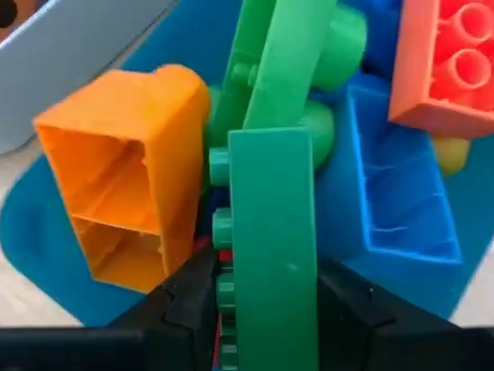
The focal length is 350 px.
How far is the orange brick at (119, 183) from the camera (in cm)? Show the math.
True span ≈ 4.4 cm
Edges: (64, 205), (202, 153)
Span in the image = sqrt((202 - 64)^2 + (205 - 153)^2) = 147 px
Distance = focal length * true span / span in the image = 350 * 4.4 / 147 = 10.5 cm
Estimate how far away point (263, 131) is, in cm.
8.2
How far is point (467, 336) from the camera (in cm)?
3.8
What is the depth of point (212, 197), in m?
0.120
